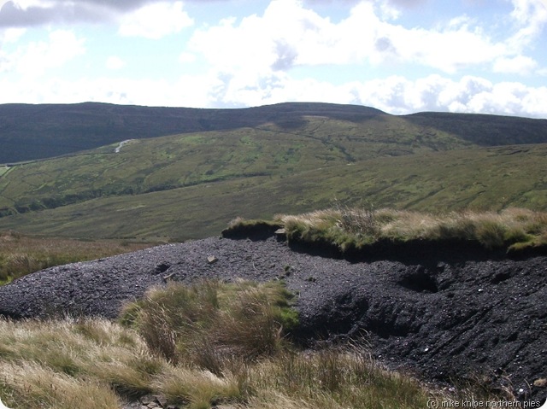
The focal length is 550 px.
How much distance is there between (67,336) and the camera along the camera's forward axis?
9031 mm

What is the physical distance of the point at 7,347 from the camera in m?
8.26

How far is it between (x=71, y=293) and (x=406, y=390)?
10840 mm

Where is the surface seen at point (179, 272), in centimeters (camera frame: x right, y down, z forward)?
(-264, 193, 1538)

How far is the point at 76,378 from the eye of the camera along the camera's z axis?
7.04 meters

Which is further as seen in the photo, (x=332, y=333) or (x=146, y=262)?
(x=146, y=262)

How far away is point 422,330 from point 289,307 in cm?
301

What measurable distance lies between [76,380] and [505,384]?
545cm

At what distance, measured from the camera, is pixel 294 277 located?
13320 mm

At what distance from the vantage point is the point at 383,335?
32.1ft

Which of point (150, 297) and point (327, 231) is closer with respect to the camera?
point (150, 297)

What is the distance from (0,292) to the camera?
1487cm

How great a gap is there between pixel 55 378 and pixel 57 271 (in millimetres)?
10630

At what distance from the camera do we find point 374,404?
5.74 m

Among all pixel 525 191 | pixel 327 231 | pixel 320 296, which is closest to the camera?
pixel 320 296

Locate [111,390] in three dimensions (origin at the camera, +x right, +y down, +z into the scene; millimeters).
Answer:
(-1984, 2283, 6684)

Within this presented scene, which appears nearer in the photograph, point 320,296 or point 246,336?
point 246,336

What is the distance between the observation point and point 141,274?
51.6ft

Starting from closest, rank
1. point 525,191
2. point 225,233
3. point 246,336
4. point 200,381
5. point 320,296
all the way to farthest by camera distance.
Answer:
point 200,381, point 246,336, point 320,296, point 225,233, point 525,191

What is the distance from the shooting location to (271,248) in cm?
1625

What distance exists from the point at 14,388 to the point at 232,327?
11.9ft

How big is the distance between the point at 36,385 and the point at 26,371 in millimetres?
586

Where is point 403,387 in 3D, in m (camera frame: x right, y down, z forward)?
(1.54, 2.16, 6.44)
